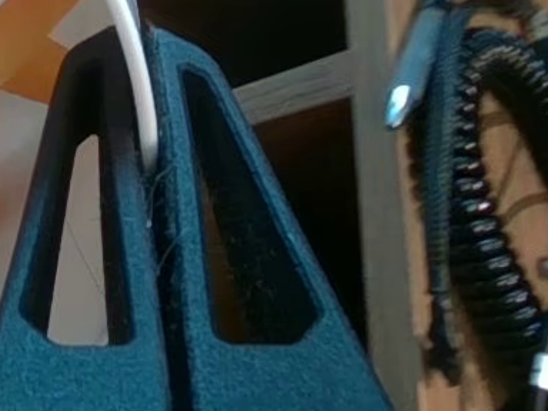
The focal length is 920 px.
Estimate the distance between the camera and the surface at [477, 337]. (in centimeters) 34.0
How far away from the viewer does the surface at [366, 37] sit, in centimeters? 36.4
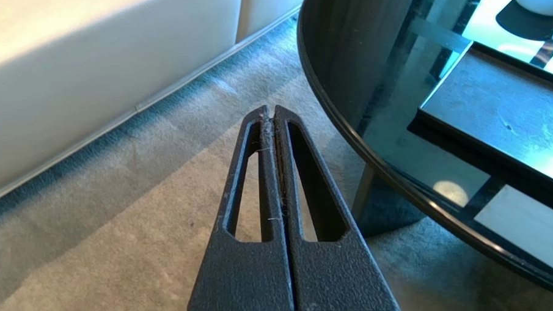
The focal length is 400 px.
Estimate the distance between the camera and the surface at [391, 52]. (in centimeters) 68.6
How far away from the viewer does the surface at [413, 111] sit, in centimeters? 59.2
